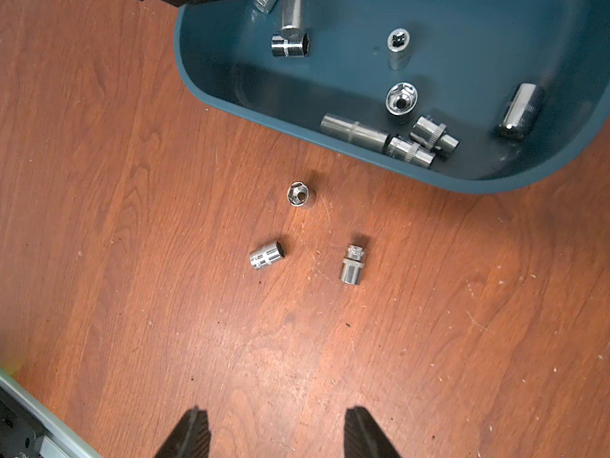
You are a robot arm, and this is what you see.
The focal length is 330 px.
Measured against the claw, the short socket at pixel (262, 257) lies left.
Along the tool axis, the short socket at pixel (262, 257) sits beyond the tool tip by 6.3 in.
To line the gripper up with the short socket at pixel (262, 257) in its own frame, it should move 0.6 in left and 1.3 in down.
